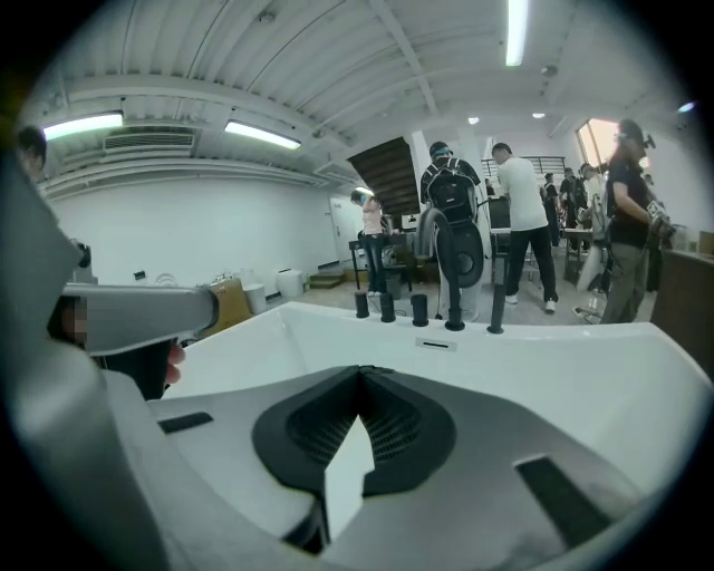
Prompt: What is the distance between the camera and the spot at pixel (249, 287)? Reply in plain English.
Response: Seen from the camera, the spot at pixel (249, 287) lies at a depth of 2.59 meters.

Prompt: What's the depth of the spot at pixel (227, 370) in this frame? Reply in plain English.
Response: The scene depth at the spot at pixel (227, 370) is 0.54 meters.

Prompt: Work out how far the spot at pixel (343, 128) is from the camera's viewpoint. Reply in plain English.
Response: The depth of the spot at pixel (343, 128) is 2.32 meters.

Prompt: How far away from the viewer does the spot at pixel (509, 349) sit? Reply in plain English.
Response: From the viewpoint of this photo, the spot at pixel (509, 349) is 0.30 meters away.

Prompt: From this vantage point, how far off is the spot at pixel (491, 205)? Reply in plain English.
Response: In camera coordinates, the spot at pixel (491, 205) has a depth of 2.10 meters.

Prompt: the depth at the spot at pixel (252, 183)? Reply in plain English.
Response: The range from the camera to the spot at pixel (252, 183) is 2.79 meters.

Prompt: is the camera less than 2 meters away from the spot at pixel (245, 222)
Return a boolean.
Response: False

